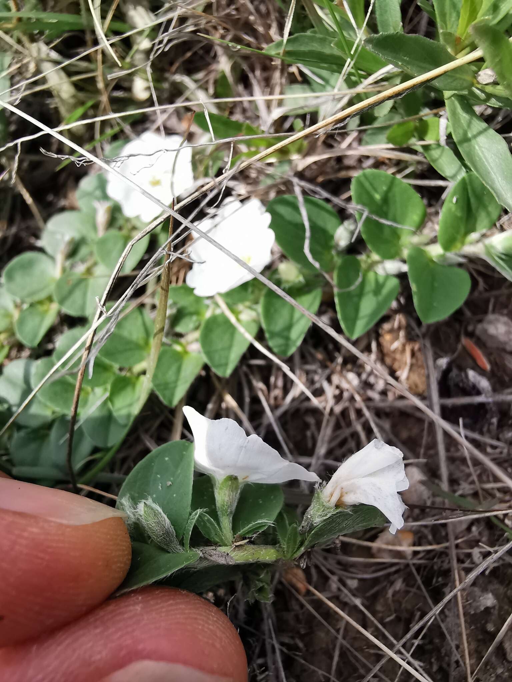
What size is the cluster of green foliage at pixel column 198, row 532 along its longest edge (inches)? 1.7 in
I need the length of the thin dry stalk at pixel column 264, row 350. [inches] 1.2 in
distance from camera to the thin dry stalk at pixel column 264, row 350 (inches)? 5.2 in
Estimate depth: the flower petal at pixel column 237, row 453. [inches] 4.3 in
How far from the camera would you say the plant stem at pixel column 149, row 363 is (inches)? 5.3 in
